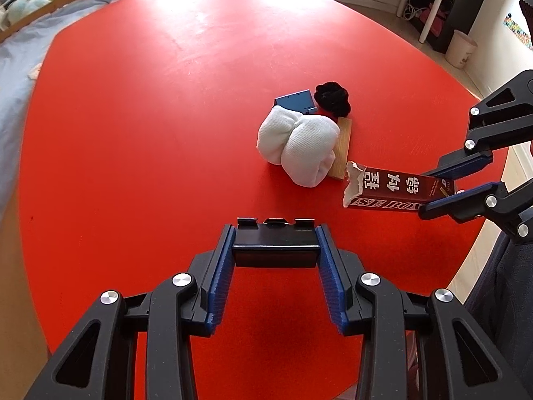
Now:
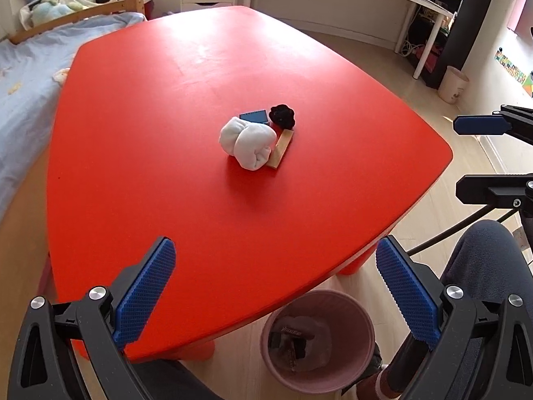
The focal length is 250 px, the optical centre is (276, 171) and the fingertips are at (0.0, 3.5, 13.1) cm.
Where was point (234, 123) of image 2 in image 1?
[279, 117]
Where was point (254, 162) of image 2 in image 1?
[315, 176]
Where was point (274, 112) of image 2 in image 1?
[322, 94]
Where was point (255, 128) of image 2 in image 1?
[317, 126]
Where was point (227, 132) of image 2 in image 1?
[271, 132]
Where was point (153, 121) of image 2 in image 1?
[149, 116]
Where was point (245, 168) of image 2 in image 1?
[301, 184]
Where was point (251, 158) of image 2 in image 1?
[312, 171]
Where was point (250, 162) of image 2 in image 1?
[310, 177]
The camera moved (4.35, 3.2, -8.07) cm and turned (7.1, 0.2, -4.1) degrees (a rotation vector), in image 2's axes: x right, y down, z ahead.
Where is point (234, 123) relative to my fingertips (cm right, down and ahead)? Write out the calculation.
Same point in image 1: (279, 117)
Lens distortion: small
With the camera's turn undone = (279, 117) rotated by (-7.1, -0.2, 4.1) degrees = (281, 149)
Disparity in x = 281 − 234 = 47 px
Pixels from centre = 281 − 276 = 5 px
Depth = (focal length × move right − pixels from centre × move ahead) / disparity = (250 × 4.35 − 5 × (-8.07)) / 47 = (1087.5 − (-40.35)) / 47 = 1127.85 / 47 = 24.0 cm
Right of the camera ≈ -4.2 cm
Down from the camera ≈ -4.8 cm
From the fingertips = (right, down, depth) − fingertips = (-4.2, -4.8, 24.0) − (0.0, 3.5, 13.1) = (-4.2, -8.3, 10.9) cm
Between the fingers? no
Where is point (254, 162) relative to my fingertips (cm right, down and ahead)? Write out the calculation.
Same point in image 1: (315, 176)
Lens distortion: small
With the camera's turn undone = (315, 176) rotated by (-7.1, -0.2, 4.1) degrees = (313, 210)
Disparity in x = 313 − 254 = 59 px
Pixels from centre = 313 − 276 = 37 px
Depth = (focal length × move right − pixels from centre × move ahead) / disparity = (250 × 4.35 − 37 × (-8.07)) / 59 = (1087.5 − (-298.59)) / 59 = 1386.09 / 59 = 23.5 cm
Right of the camera = (x − centre x) × depth / focal length = (254 − 276) × 23.5 / 250 = -2.1 cm
Down from the camera = (y − centre y) × depth / focal length = (162 − 171) × 23.5 / 250 = -0.8 cm
From the fingertips = (right, down, depth) − fingertips = (-2.1, -0.8, 23.5) − (0.0, 3.5, 13.1) = (-2.1, -4.3, 10.4) cm
Between the fingers? no
